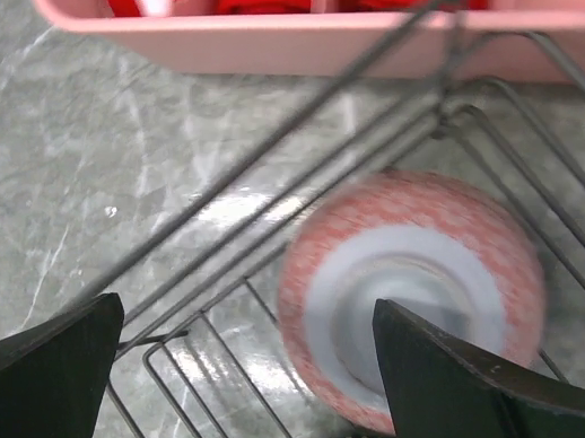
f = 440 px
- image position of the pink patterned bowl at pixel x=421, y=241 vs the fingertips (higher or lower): higher
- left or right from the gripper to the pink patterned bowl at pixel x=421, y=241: right
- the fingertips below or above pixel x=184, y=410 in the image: above
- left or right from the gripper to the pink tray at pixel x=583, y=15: right
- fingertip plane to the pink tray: 5.3 cm
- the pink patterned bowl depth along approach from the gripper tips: 1.9 cm
